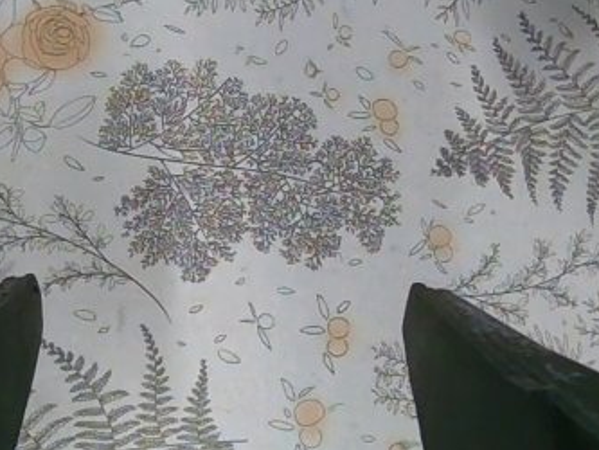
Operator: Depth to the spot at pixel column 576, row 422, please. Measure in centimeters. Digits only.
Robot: 8.4
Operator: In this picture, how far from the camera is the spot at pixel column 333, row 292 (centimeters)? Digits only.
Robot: 32.9
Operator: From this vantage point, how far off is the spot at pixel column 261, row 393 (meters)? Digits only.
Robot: 0.316
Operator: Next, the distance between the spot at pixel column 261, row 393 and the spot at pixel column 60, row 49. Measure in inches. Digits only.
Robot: 6.3
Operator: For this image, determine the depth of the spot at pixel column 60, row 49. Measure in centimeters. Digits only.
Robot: 29.9
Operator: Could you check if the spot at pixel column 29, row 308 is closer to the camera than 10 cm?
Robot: Nope.
